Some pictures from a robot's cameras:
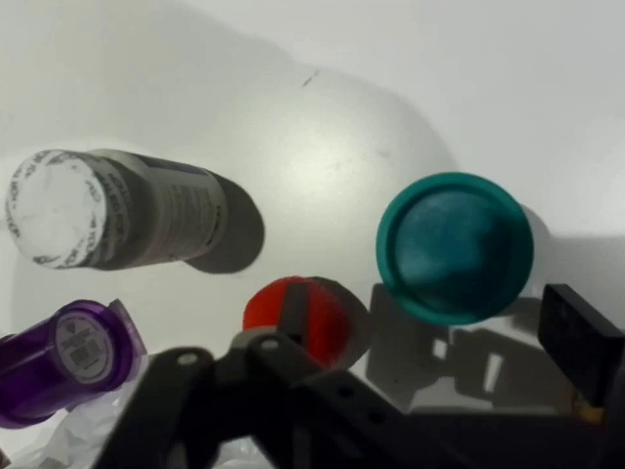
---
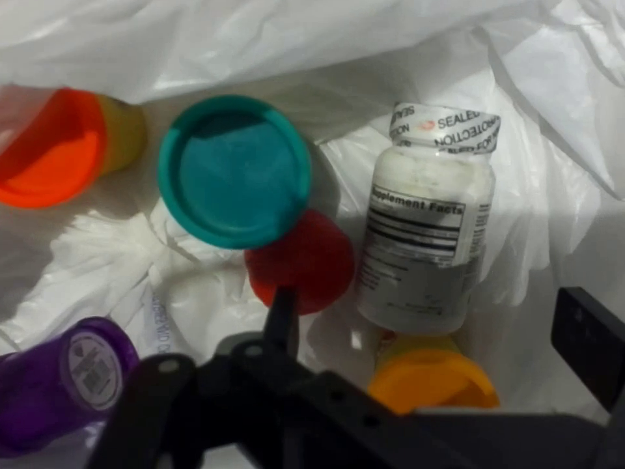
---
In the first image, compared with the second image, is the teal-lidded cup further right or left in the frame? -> right
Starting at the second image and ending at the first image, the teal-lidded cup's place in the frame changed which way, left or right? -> right
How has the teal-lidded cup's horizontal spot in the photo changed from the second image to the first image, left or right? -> right
